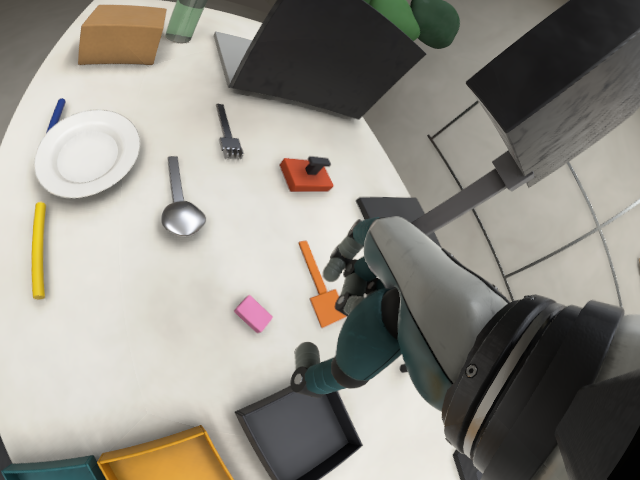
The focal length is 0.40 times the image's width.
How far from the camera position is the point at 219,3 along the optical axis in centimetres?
239.9

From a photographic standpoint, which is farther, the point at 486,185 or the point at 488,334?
the point at 486,185

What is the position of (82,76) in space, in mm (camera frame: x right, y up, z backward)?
(-433, 298, -250)

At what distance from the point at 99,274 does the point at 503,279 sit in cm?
228.3

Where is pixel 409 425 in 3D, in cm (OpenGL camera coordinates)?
(15.4, -31.8, -34.0)

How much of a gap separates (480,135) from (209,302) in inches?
86.34

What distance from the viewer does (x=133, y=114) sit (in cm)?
29.8

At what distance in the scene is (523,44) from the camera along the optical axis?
0.323ft

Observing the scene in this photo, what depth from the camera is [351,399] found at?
311 mm

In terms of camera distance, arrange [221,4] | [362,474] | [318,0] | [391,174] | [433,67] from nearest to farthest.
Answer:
[362,474]
[318,0]
[391,174]
[433,67]
[221,4]

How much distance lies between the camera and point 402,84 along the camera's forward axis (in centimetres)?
208.7

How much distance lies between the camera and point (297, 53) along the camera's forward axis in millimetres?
413

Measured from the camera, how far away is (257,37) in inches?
13.85

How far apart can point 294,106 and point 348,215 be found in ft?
1.013

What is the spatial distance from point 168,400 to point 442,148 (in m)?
2.331

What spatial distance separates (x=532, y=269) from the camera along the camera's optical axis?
1.487 metres

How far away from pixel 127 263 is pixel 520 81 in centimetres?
39.0

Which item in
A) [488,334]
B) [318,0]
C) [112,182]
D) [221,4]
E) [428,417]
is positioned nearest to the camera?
[488,334]

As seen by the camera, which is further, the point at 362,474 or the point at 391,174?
the point at 391,174

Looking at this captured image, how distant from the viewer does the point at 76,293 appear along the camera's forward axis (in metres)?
0.177

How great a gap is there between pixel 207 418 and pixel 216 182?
1.003 ft

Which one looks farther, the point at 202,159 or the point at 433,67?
the point at 433,67

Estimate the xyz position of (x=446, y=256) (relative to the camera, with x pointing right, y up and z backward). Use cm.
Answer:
(5.3, -0.7, -9.9)
